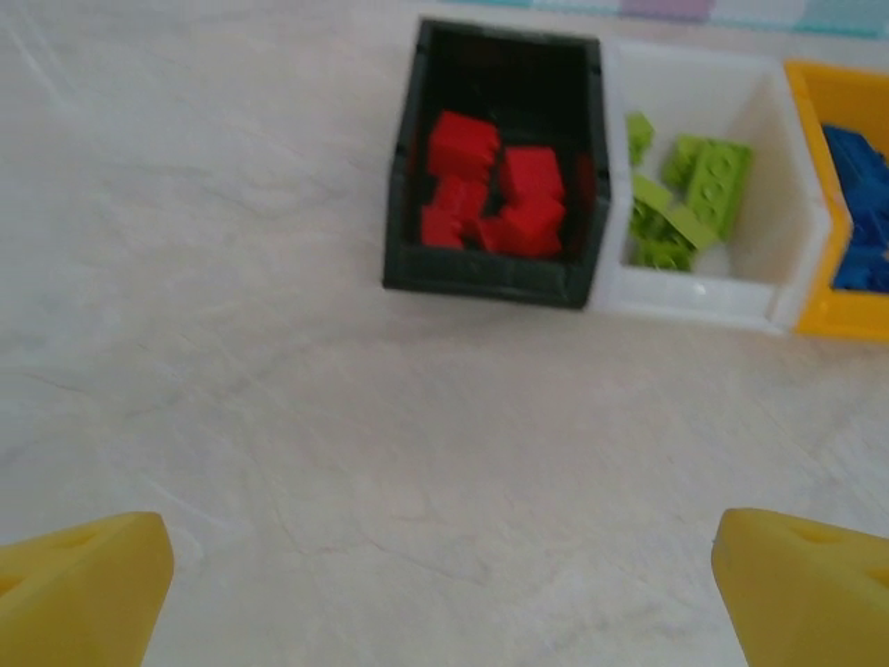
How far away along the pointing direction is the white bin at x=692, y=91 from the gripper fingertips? Around 33.6 centimeters.
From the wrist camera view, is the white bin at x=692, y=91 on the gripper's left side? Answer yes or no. No.
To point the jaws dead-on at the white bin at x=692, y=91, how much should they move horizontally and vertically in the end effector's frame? Right by 17.4 centimeters and up by 6.0 centimeters.
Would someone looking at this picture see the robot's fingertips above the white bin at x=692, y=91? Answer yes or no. No.
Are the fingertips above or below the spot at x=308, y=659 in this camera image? Above.
